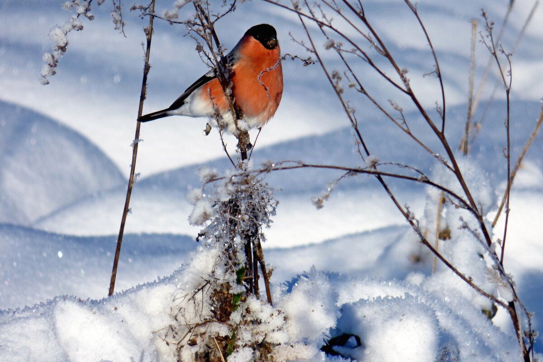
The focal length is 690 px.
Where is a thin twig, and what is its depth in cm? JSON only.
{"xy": [470, 92], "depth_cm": 70.1}
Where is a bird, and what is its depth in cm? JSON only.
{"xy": [245, 84], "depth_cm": 58.1}
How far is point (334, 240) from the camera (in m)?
0.860
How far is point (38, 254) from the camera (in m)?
0.718
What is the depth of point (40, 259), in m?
0.714
